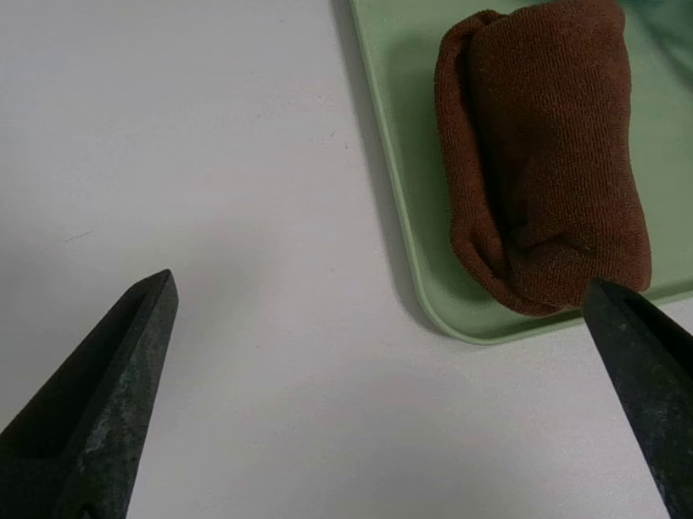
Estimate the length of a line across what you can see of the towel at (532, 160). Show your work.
True size ≈ 7.2 cm
Opposite edges: (446, 170), (629, 149)
Size in pixels = √((629 - 446)² + (170 - 149)²) = 184 px
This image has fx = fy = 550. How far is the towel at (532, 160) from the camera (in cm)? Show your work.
Depth = focal length × true size / size in pixels = 550 × 7.2 / 184 = 21.5 cm
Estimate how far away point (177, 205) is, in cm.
25.6
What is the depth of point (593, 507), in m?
0.277
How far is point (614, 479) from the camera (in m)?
0.279
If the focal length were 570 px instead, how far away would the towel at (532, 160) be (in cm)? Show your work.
Depth = focal length × true size / size in pixels = 570 × 7.2 / 184 = 22.3 cm
